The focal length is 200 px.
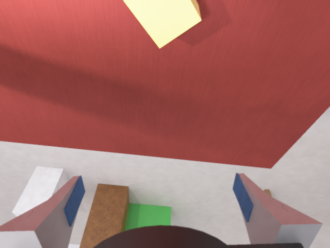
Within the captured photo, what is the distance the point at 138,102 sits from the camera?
0.297 m

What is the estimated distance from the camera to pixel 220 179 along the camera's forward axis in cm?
181.5

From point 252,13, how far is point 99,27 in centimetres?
16.0

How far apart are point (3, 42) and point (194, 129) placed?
27.7 centimetres

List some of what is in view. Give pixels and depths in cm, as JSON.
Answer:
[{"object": "block", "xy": [165, 17], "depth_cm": 17.3}]

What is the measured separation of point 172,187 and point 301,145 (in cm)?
114.2

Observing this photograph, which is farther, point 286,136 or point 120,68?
point 286,136

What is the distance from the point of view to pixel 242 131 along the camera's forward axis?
333 millimetres

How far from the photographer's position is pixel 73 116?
12.83 inches

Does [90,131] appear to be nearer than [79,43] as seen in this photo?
No

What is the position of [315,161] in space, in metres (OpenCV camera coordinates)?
(1.141, 0.288, 1.552)

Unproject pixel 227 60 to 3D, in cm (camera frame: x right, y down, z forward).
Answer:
(7.4, -7.6, 24.3)

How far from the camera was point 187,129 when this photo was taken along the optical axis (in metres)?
0.336

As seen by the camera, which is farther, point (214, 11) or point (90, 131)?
point (90, 131)

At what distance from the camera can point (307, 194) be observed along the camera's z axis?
1938 millimetres

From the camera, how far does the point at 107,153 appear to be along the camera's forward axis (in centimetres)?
159.7

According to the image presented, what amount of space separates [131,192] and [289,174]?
1.465 m

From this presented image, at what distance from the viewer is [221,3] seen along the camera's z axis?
20.0 cm
